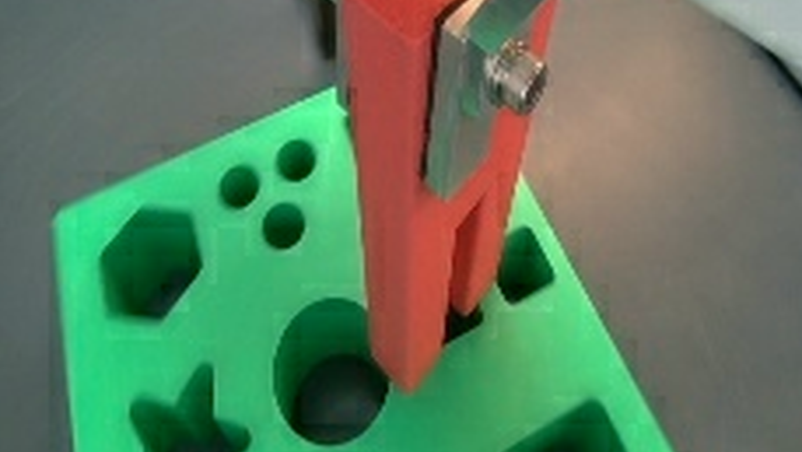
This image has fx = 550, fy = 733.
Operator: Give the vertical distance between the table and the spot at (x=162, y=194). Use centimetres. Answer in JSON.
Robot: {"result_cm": 4.9}
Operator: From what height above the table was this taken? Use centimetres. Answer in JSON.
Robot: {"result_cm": 28.0}
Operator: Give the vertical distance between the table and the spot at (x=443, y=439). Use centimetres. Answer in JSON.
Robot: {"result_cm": 4.9}
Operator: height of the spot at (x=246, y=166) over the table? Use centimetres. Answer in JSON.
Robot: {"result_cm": 4.8}
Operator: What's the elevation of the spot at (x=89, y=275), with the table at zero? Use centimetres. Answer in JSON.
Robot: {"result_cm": 4.8}
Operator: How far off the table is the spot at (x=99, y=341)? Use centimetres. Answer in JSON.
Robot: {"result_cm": 4.9}
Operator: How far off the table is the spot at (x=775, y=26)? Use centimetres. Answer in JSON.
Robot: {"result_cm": 23.4}
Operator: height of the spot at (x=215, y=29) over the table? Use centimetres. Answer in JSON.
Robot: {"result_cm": 0.0}
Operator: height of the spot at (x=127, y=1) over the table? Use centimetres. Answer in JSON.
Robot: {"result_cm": 0.0}
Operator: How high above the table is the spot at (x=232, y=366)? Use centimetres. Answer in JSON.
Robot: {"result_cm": 4.9}
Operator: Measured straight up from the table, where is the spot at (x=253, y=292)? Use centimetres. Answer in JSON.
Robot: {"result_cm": 4.9}
